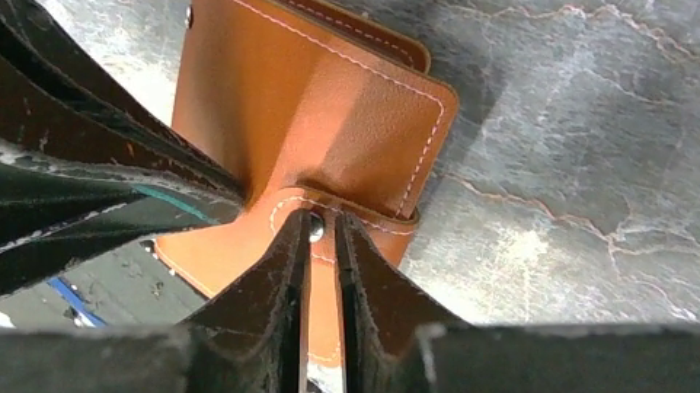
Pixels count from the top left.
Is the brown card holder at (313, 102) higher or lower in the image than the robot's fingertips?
In the image, the brown card holder at (313, 102) appears higher than the robot's fingertips.

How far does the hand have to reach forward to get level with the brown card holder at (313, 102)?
2.2 cm along the approach axis.

